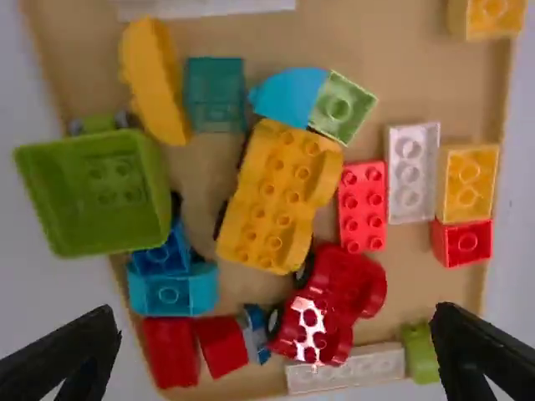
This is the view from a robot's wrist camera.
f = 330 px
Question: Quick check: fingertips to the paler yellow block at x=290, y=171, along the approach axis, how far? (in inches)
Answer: Approximately 4.5 in

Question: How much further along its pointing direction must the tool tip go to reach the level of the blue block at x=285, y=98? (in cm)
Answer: Approximately 11.1 cm

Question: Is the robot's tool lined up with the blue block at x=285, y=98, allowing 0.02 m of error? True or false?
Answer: False

